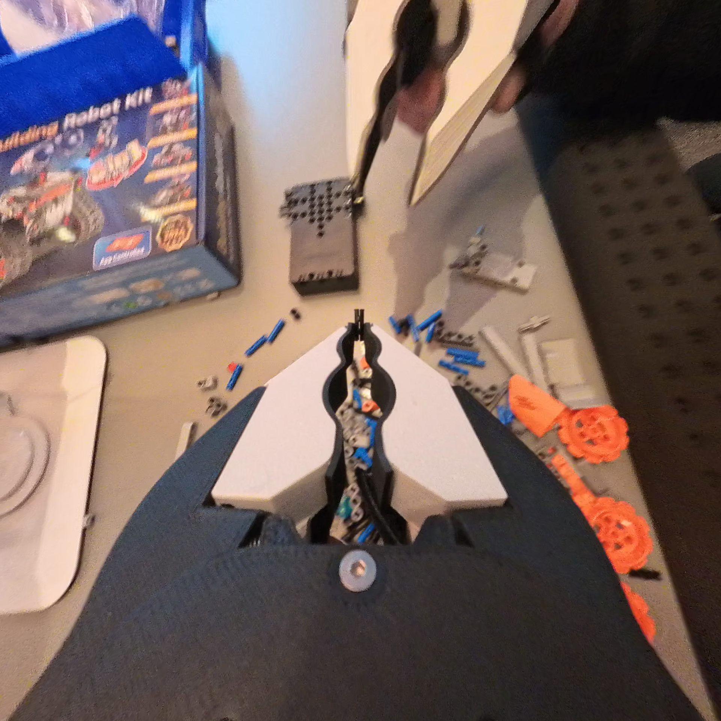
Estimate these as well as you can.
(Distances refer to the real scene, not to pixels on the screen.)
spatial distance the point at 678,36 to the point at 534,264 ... 15.8 cm
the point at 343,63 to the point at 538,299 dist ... 36.6 cm
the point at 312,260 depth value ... 26.0 cm
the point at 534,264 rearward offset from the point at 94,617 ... 20.5 cm
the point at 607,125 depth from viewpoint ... 25.5 cm
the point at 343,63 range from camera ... 36.1 cm
